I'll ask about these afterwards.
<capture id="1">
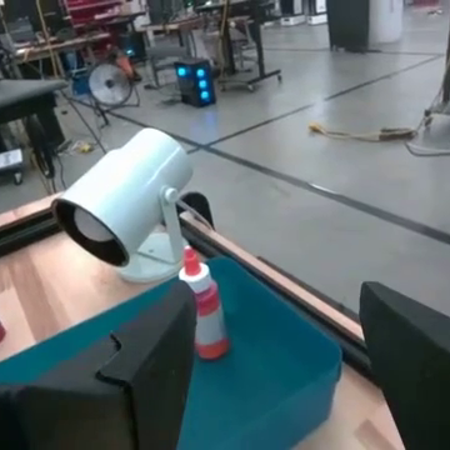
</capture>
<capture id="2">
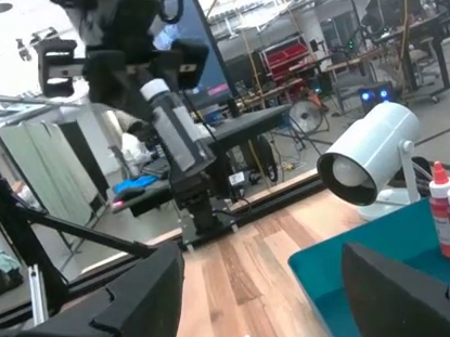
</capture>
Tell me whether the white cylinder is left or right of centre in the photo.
Right.
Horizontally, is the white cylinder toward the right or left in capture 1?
Left.
